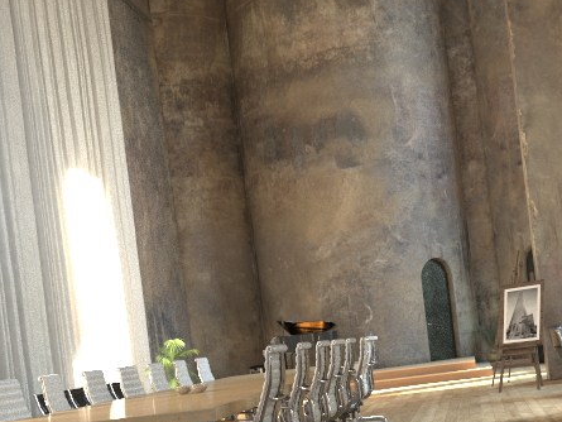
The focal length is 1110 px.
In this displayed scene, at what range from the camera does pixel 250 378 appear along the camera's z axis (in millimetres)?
10626

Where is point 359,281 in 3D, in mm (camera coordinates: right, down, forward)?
(1723, 1554, 24735)

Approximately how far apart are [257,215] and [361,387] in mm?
15844

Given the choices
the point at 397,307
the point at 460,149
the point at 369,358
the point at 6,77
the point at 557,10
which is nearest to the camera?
the point at 369,358

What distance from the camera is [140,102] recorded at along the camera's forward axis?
24333 millimetres

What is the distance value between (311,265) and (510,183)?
15.5 feet

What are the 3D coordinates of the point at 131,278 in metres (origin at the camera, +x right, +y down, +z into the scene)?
(-2.82, 1.27, 21.04)

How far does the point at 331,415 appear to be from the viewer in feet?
27.7

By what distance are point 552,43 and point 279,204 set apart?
8.98m

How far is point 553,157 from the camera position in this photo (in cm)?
1797

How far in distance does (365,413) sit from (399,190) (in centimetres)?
1069

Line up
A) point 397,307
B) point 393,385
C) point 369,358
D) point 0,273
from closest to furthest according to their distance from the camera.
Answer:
point 369,358 < point 0,273 < point 393,385 < point 397,307

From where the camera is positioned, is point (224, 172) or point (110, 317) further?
point (224, 172)

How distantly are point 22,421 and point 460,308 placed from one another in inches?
780

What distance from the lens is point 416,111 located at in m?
25.6

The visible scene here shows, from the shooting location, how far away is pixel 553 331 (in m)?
13.8

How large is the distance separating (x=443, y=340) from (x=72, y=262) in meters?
10.3

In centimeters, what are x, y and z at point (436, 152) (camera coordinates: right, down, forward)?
(345, -125, 2572)

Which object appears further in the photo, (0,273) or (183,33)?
(183,33)

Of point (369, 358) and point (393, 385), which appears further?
point (393, 385)

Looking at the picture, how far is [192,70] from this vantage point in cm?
2662

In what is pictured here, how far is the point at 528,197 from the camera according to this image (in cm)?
1800

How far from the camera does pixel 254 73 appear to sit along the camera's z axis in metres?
26.3
